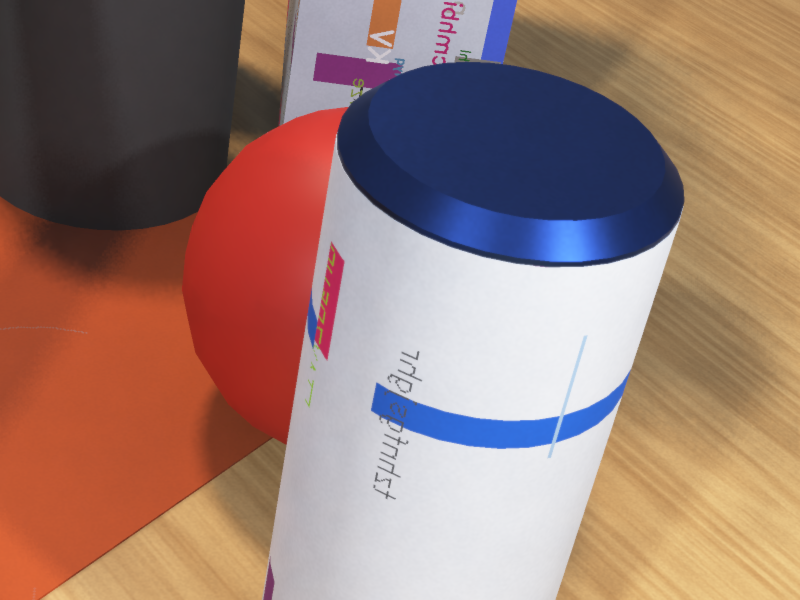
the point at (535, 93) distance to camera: 23.6 cm.
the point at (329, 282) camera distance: 22.8 cm.
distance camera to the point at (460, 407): 22.1 cm.
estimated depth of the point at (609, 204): 21.3 cm.
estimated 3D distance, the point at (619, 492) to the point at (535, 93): 15.6 cm.
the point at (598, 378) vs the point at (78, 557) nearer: The point at (598, 378).
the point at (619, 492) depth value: 36.6 cm.
